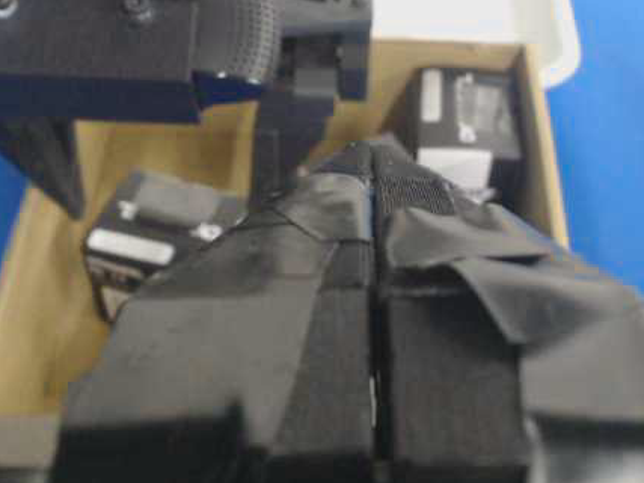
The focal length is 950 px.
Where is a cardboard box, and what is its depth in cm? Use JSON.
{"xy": [41, 332], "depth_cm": 38.0}
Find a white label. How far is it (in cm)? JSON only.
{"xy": [109, 242], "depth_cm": 36.1}
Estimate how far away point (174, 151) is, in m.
0.474
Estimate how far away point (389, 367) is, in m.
0.065
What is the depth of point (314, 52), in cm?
32.0
